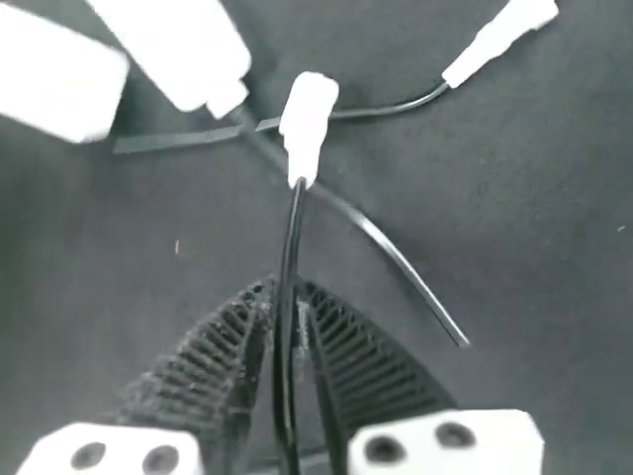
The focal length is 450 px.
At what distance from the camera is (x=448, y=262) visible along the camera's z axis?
0.196m

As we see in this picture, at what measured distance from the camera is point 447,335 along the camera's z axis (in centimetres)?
20.6

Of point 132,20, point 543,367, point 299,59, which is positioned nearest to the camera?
point 132,20

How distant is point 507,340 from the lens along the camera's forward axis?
209mm

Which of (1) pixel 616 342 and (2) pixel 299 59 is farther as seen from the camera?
(1) pixel 616 342

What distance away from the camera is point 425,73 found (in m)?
0.174

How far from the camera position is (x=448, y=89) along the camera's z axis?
176mm

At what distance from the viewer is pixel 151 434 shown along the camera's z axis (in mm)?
77

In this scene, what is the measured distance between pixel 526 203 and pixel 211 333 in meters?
0.147

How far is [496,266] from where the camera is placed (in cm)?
19.8

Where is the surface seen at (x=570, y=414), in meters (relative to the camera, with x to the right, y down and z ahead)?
(0.128, 0.090, 0.222)

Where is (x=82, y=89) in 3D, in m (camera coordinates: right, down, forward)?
(-0.075, -0.047, 0.148)

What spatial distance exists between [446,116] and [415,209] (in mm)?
39

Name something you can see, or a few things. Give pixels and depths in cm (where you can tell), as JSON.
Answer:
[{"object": "white plug", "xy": [308, 113], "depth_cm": 15.6}, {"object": "thin black cord", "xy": [289, 257]}]

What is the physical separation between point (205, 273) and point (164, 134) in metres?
0.059

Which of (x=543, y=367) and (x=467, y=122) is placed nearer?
(x=467, y=122)

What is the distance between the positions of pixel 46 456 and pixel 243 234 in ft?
0.395

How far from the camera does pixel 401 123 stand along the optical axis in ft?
0.586
